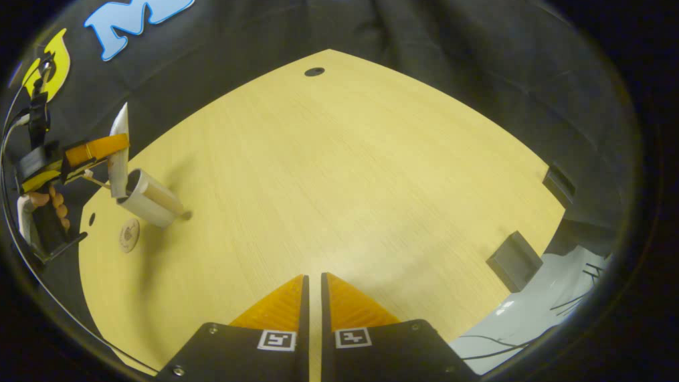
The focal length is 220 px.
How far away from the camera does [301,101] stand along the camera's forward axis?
0.414m

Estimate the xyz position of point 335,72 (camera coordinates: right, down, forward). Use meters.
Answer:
(-0.001, -0.336, 0.466)

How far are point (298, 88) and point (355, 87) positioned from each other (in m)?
0.138

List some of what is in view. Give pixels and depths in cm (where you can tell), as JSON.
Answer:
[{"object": "desktop", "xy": [338, 166], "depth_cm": 30.6}, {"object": "cup", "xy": [149, 199], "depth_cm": 21.7}, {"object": "coaster", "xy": [128, 235]}, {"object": "toothbrush", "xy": [89, 176]}]

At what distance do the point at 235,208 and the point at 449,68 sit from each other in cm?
67.7

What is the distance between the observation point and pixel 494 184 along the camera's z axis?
251mm

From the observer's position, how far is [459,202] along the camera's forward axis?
0.248 meters

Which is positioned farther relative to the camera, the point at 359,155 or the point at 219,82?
the point at 219,82

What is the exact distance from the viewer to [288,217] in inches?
10.78

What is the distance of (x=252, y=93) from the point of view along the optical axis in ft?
1.584

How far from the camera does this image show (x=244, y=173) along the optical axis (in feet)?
1.072

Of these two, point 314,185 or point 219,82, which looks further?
point 219,82

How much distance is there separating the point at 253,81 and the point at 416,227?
615mm

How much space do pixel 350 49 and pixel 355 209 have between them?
682 millimetres

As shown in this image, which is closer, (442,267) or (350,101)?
(442,267)

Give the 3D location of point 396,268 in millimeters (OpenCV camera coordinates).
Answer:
(65, 98, 220)

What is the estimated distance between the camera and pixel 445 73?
1.628 feet

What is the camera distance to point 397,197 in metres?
0.267
